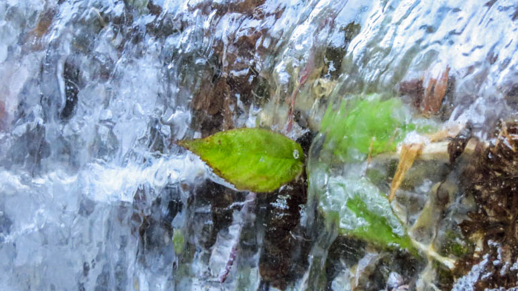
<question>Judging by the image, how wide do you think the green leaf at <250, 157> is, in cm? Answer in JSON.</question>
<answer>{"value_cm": 2.7}</answer>
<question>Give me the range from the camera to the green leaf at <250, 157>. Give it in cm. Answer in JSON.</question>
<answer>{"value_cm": 25.4}</answer>
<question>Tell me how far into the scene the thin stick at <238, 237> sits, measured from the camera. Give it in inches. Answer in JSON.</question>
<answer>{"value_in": 10.4}</answer>
